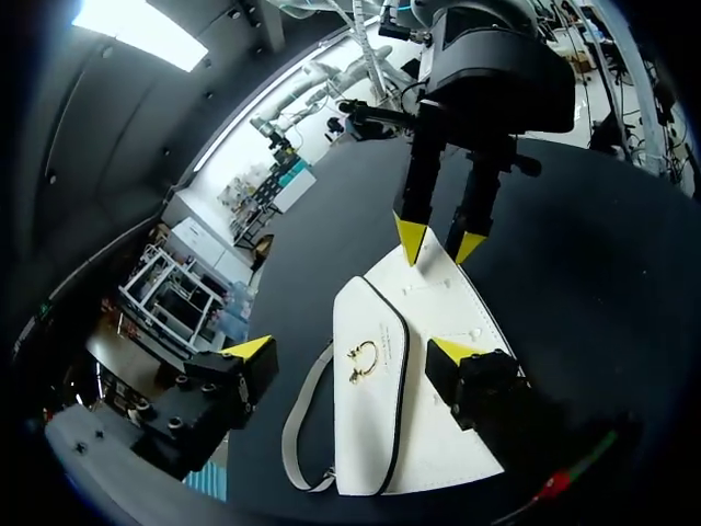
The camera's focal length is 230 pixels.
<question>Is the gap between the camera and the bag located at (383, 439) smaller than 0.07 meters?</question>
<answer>No.</answer>
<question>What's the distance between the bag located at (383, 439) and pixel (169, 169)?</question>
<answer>5.87 meters.</answer>
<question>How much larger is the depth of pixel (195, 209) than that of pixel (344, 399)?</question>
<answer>4.10 meters.</answer>
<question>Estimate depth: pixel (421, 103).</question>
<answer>0.11 meters.</answer>
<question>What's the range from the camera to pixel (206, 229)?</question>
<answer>4.36 meters.</answer>
